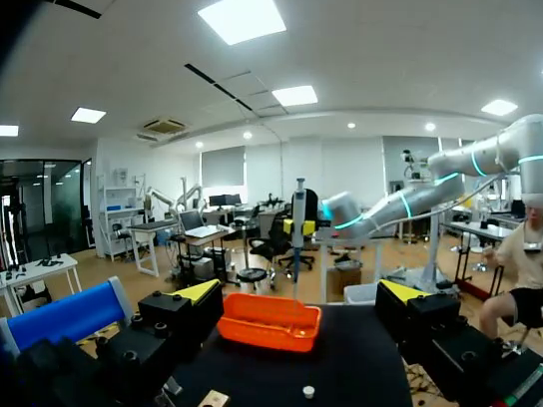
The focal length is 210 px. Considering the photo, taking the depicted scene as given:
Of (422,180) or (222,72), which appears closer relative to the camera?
(422,180)

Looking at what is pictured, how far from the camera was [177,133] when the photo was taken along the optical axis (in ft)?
14.372

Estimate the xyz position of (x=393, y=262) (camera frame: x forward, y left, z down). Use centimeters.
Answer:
(283.4, -189.5, 94.4)

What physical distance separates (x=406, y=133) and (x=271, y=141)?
340.9 centimetres

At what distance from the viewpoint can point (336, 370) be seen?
0.358 meters

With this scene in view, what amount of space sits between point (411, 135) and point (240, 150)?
180.80 inches

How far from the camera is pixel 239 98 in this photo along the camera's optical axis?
2939 mm

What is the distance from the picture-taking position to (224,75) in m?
2.221

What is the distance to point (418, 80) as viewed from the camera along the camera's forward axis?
1933mm

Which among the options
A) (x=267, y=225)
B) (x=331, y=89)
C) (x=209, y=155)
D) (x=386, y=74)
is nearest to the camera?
(x=386, y=74)

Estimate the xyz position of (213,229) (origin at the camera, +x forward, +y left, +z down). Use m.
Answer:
(2.388, 0.681, 0.303)

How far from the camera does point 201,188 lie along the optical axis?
3.539 meters

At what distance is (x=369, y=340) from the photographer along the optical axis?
17.42 inches

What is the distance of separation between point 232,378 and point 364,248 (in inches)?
149.89

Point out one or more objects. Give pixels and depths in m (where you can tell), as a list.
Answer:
- stopper (307, 391)
- pipette (297, 223): 0.435 m
- tray (269, 322)

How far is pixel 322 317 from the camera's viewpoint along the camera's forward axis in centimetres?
59.9

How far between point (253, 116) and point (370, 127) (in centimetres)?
249.2
